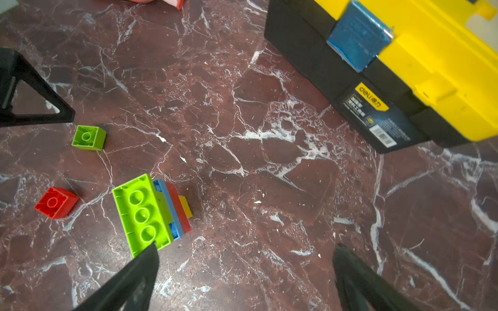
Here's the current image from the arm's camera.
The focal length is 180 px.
To approach the square lime-green brick @ (89, 138) from its side facing toward the gripper, should you come in from the left or right, in the camera's view?
right
From the camera's view, if the gripper moved a little leftward, would the space between it and the square lime-green brick @ (89, 138) get smaller or larger?
smaller
